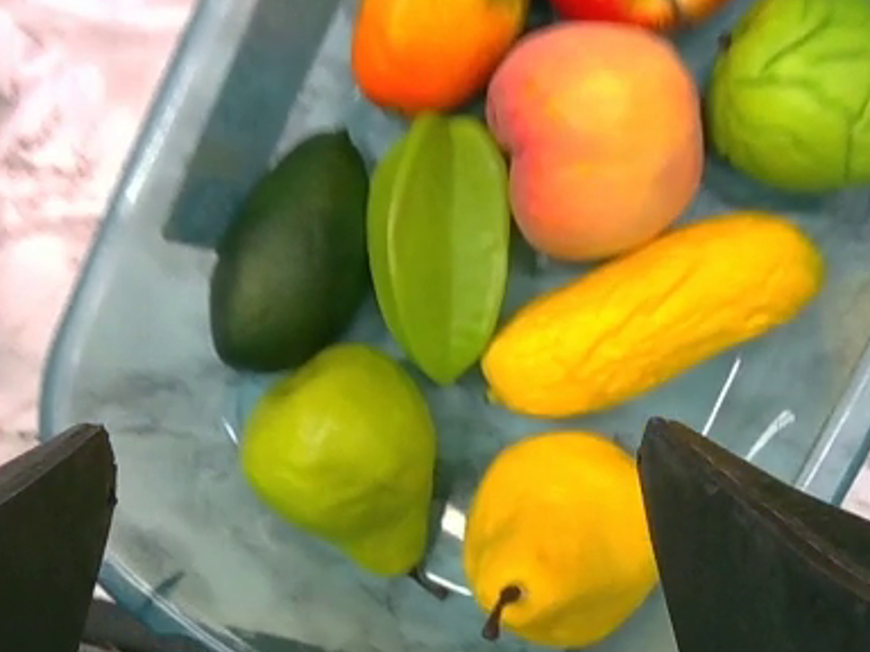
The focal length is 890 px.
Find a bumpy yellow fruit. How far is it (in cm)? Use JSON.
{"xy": [719, 279], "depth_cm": 29.7}
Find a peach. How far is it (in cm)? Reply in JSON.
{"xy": [594, 121], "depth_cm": 28.0}
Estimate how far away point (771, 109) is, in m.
0.28
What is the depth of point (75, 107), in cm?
41.0
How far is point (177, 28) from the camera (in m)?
0.40
